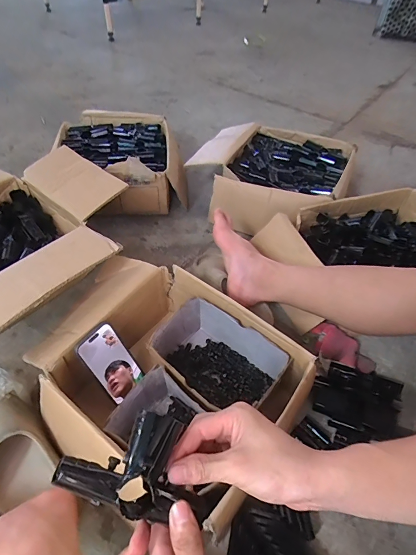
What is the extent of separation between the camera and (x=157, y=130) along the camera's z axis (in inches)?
43.61

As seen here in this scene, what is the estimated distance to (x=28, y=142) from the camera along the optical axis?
1244 mm

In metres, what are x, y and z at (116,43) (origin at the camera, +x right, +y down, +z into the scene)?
(-0.546, -1.399, 2.079)

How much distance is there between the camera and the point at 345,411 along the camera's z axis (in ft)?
1.976

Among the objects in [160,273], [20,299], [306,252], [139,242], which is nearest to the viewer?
[20,299]

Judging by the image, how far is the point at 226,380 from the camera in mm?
640

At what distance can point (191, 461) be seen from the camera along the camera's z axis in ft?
0.990

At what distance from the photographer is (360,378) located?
2.133 feet

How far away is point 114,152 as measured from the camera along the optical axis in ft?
3.321

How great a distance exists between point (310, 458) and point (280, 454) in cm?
2.9

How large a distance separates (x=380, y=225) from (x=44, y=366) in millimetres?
759

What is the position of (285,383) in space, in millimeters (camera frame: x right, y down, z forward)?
(139, 191, 626)

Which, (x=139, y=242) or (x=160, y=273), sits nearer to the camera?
(x=160, y=273)

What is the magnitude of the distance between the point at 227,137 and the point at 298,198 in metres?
0.382

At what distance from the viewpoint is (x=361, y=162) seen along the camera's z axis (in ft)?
3.987

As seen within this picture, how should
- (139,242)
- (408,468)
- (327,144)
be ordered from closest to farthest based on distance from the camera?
(408,468), (139,242), (327,144)

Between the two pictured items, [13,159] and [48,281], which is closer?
[48,281]

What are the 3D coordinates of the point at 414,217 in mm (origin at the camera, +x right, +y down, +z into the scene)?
(516, -149, 870)

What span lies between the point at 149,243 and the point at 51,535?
2.080 feet

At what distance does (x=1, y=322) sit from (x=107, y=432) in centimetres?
24.1

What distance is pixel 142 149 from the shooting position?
1020 mm

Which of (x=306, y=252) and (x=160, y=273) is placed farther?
(x=306, y=252)

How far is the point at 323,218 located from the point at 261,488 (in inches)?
25.09
